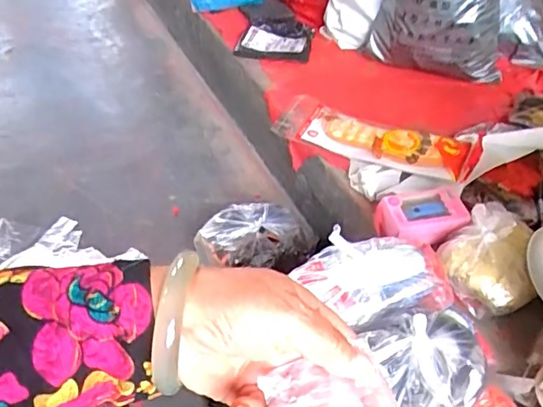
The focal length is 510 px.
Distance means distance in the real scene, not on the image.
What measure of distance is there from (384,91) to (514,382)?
599 mm

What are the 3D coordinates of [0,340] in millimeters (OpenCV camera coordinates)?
(-128, 65, 237)

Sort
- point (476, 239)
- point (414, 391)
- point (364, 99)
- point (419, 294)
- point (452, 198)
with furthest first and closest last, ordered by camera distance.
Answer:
point (364, 99), point (452, 198), point (476, 239), point (419, 294), point (414, 391)

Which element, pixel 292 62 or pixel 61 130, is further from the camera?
pixel 61 130

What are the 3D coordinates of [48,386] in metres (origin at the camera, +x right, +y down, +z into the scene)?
(-0.109, 0.089, 0.244)

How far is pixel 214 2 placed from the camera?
3.724 feet

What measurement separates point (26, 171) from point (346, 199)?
2.412 ft

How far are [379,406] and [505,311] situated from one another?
441mm

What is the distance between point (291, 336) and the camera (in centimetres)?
25.4

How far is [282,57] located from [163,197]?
1.224ft

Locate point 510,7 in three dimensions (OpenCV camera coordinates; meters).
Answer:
(0.449, -0.369, 0.999)

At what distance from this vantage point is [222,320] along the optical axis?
9.77 inches

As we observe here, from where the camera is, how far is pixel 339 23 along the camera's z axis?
105.5 cm

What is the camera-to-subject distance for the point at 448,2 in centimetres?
88.8

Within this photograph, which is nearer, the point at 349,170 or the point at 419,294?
the point at 419,294

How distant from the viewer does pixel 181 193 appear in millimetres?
1055

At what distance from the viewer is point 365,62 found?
1.030 meters

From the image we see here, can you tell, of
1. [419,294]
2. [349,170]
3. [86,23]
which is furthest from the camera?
[86,23]

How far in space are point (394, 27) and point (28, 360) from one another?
895 millimetres

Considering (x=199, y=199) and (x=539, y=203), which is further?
(x=199, y=199)

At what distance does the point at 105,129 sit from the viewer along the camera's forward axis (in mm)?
1201

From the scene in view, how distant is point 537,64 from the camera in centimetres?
103.7

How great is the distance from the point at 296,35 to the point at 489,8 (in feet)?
1.214
